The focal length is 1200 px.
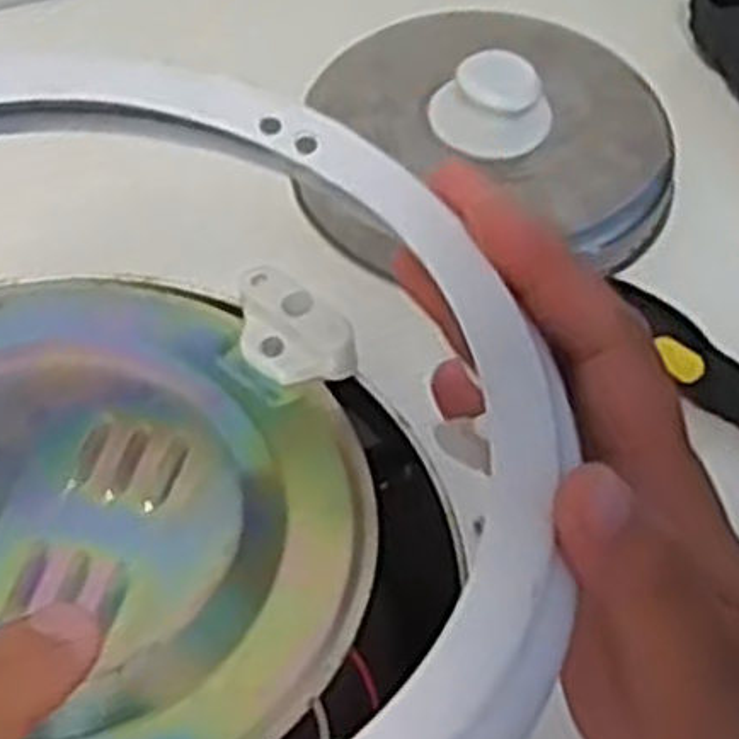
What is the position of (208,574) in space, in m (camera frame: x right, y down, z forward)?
(-0.037, 0.047, 0.272)

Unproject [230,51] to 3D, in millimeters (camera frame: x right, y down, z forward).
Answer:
(-102, -224, 909)

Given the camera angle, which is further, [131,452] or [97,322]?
[97,322]

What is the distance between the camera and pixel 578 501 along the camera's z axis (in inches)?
8.90

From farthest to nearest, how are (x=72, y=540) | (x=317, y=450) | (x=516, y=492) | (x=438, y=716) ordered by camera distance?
(x=317, y=450)
(x=72, y=540)
(x=516, y=492)
(x=438, y=716)

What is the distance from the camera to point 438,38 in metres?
0.65

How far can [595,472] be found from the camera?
0.750 ft

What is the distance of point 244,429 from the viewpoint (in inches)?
12.02

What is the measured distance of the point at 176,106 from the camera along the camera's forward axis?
27.6 cm

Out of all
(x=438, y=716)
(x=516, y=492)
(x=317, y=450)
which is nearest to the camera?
(x=438, y=716)

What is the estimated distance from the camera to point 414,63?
2.095 feet

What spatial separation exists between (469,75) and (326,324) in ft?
1.04

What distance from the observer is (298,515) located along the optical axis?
290mm

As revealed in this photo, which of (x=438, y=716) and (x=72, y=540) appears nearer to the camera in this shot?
(x=438, y=716)

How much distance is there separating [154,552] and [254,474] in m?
0.03

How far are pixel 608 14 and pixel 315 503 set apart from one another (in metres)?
0.57

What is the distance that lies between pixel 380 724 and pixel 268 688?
0.06m

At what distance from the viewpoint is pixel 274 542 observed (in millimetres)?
284

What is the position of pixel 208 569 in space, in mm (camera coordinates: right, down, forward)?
(-37, 46, 273)

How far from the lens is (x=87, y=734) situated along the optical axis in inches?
9.85

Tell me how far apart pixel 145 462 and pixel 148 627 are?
4.7 cm
